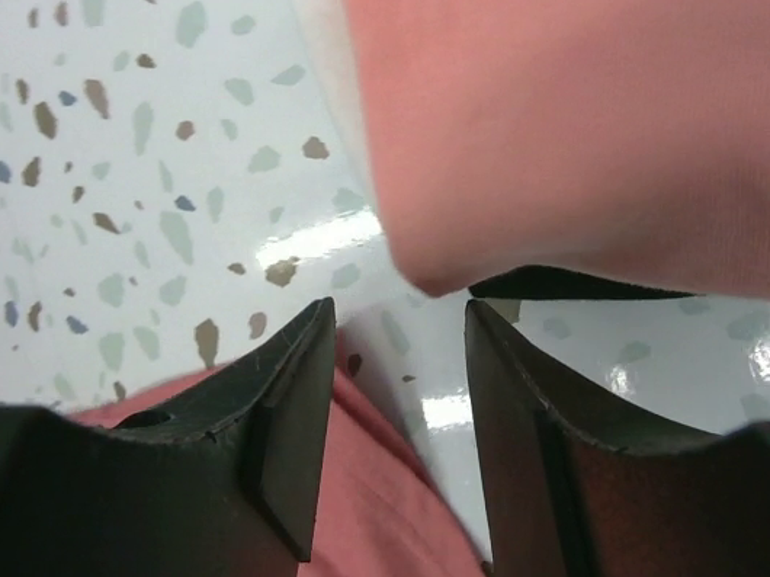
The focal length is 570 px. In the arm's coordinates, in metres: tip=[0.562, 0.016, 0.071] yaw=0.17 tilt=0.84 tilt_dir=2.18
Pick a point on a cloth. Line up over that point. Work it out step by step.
Cloth: pixel (384, 529)
Going straight down, the gripper lands at: (469, 276)
Error right in the picture ≈ -0.032 m
Error up in the picture ≈ -0.102 m
Picture right, in the arm's axes = (cos(yaw), sin(yaw)) = (cos(0.17), sin(0.17)) = (0.986, 0.169)
Picture up, in the arm's axes = (-sin(yaw), cos(yaw)) = (-0.169, 0.986)
Move = error right × picture right + error up × picture up = -0.032 × (0.986, 0.169) + (-0.102) × (-0.169, 0.986) = (-0.014, -0.106) m
Target = tip + move = (0.562, 0.016) + (-0.014, -0.106) = (0.548, -0.090) m
Length of the move = √((-0.014)² + (-0.106)²) = 0.107 m
Lined up before moving (within 0.02 m)? 0.107 ≥ 0.02, so no
